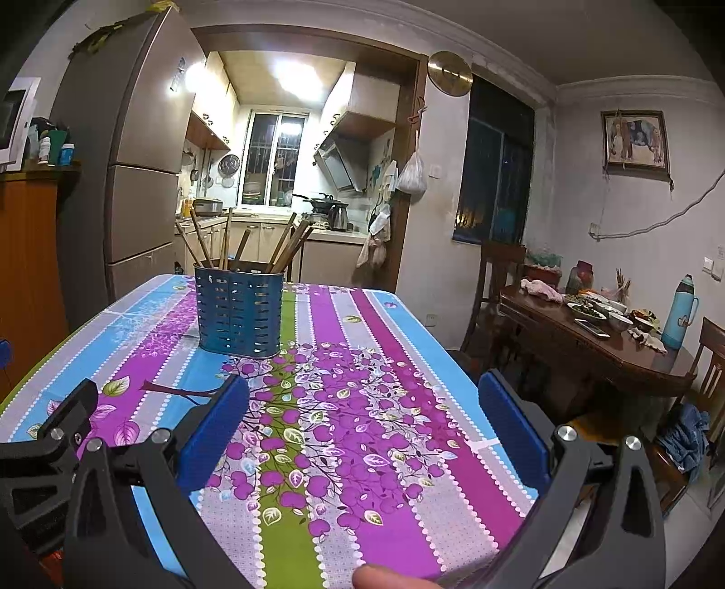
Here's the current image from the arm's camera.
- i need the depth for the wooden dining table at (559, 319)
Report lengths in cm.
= 83
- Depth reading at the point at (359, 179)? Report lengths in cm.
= 233
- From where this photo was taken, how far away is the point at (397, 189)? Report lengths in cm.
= 159
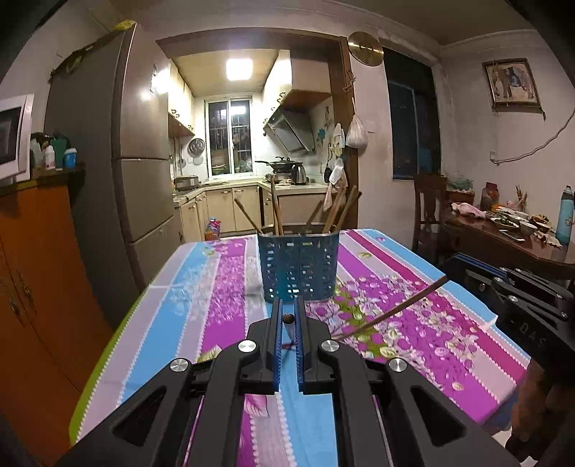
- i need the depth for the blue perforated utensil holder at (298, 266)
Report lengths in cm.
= 40
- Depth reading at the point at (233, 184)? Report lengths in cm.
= 306
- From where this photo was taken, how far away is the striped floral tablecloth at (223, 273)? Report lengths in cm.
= 56
